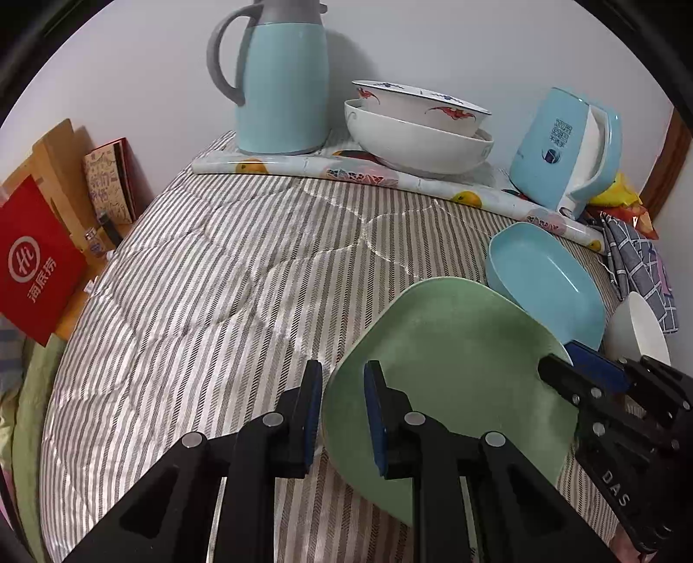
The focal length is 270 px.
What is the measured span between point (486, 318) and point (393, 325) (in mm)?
62

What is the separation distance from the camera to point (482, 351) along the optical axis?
14.7 centimetres

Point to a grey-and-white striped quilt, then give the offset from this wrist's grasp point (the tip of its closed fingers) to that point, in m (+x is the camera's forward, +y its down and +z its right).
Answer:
(217, 282), offset (0.057, -0.049, -0.095)

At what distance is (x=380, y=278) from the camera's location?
201 millimetres

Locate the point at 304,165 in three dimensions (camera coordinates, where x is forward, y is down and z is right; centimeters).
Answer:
(25.8, -14.6, -4.1)

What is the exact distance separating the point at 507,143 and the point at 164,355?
56.4cm

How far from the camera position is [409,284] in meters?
0.200

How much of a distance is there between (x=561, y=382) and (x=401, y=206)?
0.216m

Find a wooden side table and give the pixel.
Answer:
[73, 312]

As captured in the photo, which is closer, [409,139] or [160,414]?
[160,414]

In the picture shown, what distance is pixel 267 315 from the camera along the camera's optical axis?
175mm

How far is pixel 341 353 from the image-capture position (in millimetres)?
164

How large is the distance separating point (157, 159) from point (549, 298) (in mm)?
710

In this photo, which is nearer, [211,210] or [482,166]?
[211,210]

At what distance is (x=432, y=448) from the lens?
64 millimetres

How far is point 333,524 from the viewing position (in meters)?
0.104

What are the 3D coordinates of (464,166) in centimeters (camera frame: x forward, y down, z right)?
(24.8, -15.0, 13.6)

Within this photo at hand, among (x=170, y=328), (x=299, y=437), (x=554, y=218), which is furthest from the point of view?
(x=554, y=218)

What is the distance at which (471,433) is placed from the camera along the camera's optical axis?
12.7 centimetres
